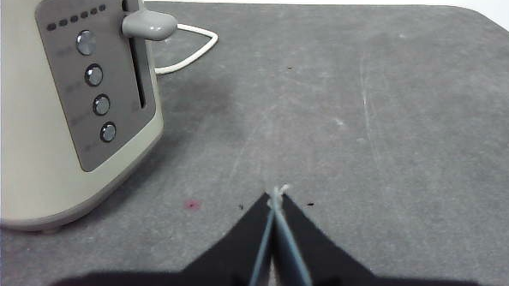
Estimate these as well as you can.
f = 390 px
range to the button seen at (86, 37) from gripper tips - 6.5 inches.
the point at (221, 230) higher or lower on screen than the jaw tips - Lower.
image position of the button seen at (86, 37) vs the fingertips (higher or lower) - Higher.
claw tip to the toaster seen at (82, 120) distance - 6.3 inches.
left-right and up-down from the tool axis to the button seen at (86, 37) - Left 4.4 inches; up 1.5 inches.
